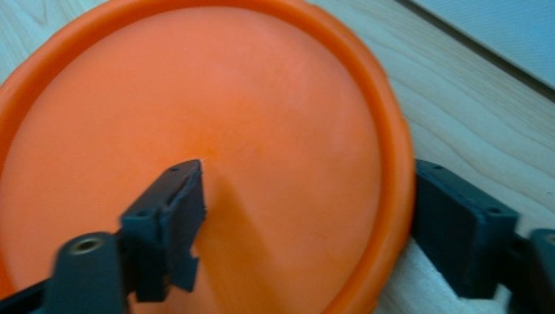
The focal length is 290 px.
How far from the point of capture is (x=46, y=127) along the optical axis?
11.0 centimetres

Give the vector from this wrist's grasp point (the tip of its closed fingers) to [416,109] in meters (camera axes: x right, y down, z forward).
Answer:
(0.051, -0.027, 0.010)

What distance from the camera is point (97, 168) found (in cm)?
9.9

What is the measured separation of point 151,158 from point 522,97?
15.4 centimetres

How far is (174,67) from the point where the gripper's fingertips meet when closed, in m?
0.068

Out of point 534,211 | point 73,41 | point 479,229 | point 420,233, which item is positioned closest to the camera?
point 479,229

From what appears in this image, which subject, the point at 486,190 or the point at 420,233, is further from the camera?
the point at 486,190

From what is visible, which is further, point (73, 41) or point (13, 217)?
point (73, 41)

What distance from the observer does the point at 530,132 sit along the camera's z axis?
0.115m

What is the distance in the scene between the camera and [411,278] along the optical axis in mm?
94

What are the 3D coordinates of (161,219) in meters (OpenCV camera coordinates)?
(-0.025, 0.014, 0.062)

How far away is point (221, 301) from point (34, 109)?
0.110 meters

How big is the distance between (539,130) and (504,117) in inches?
0.52

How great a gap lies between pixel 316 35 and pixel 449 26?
0.261ft

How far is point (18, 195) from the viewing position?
98mm

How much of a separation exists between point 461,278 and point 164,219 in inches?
2.72

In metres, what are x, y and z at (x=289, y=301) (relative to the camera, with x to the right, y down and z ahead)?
(0.004, 0.040, 0.078)

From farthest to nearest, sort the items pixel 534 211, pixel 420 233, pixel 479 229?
1. pixel 534 211
2. pixel 420 233
3. pixel 479 229

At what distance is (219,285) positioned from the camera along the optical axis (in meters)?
0.081

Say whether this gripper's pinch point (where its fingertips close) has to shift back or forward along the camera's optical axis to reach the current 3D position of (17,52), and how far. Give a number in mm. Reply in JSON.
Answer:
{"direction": "forward", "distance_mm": 36}

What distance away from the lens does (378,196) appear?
0.087 meters

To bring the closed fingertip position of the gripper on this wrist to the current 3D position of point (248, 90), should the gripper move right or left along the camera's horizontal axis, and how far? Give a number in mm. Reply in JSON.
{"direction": "left", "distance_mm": 20}

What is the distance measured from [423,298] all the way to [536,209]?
5.4cm

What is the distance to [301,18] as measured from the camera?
0.112 metres

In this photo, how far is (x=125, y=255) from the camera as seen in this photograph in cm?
6.1

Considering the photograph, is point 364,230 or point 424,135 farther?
point 424,135

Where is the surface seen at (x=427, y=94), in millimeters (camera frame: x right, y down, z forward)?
(66, -27, 125)
